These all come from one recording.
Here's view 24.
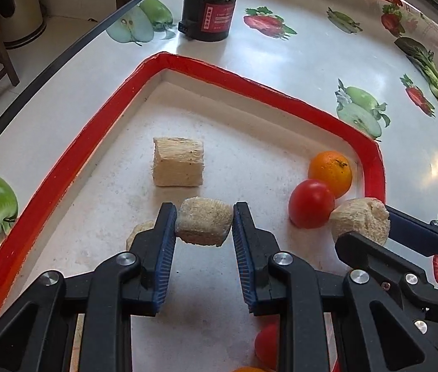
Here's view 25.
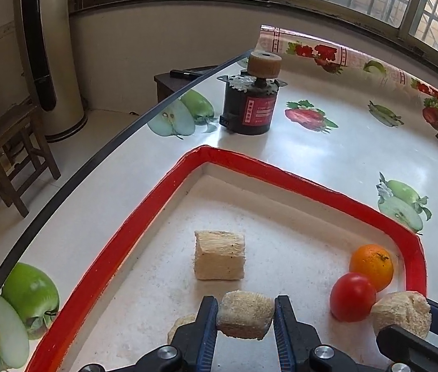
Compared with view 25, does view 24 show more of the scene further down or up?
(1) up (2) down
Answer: (2)
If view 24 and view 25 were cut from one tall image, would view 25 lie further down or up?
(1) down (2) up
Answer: (2)
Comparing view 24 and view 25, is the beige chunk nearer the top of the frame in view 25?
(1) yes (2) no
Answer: (2)
